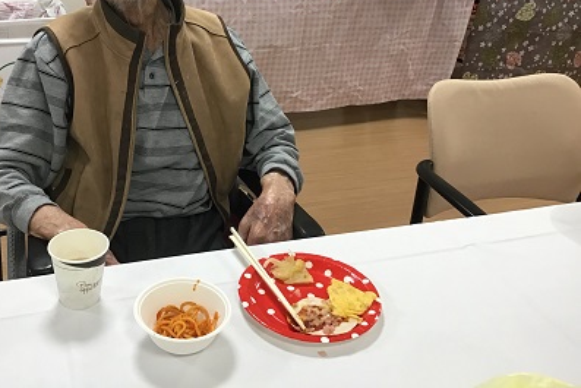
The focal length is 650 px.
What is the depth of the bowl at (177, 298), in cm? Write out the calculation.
Endpoints: (133, 316), (230, 316)
True size ≈ 11.4 cm
Size in pixels = 230 - 133 = 97 px
Distance = focal length · true size / size in pixels = 650 · 11.4 / 97 = 76.4 cm
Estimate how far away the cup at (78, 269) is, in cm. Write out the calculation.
Endpoints: (78, 228), (78, 309)
True size ≈ 10.1 cm
Size in pixels = 309 - 228 = 81 px
Distance = focal length · true size / size in pixels = 650 · 10.1 / 81 = 81.0 cm
